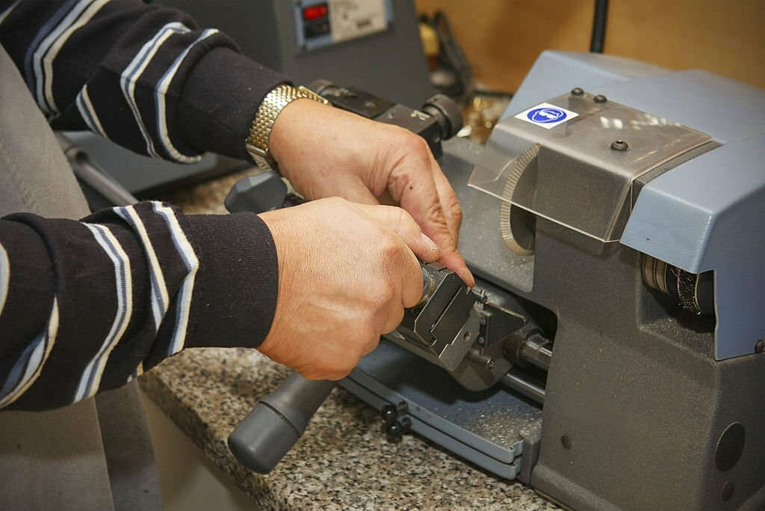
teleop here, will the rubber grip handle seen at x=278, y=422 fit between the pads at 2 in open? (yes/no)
Yes

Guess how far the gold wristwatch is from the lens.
~34.4 in

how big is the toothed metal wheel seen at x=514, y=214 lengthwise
~2.6 in

